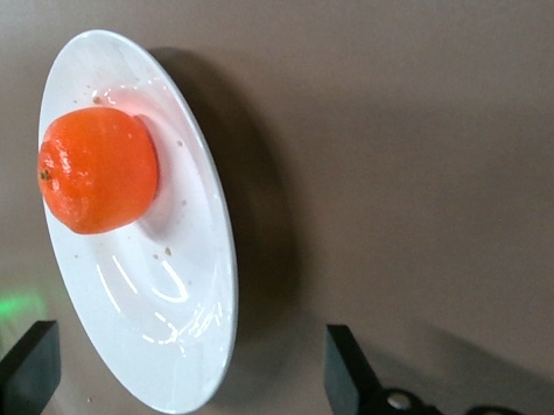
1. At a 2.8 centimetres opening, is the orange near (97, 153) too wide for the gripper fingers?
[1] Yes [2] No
[1]
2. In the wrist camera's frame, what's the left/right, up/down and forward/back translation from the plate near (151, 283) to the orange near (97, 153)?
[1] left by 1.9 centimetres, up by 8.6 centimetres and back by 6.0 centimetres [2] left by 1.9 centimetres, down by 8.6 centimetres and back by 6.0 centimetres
[1]
